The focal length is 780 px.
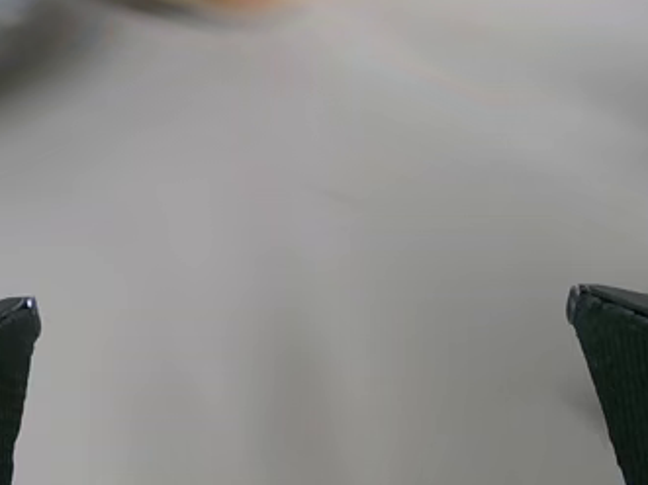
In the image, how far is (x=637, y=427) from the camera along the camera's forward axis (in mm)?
90

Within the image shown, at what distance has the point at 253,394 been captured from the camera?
19.4 cm

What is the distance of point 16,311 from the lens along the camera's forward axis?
0.09 m

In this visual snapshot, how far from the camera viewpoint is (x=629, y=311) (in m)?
0.09

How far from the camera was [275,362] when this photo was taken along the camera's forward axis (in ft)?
0.66

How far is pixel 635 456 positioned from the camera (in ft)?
0.30
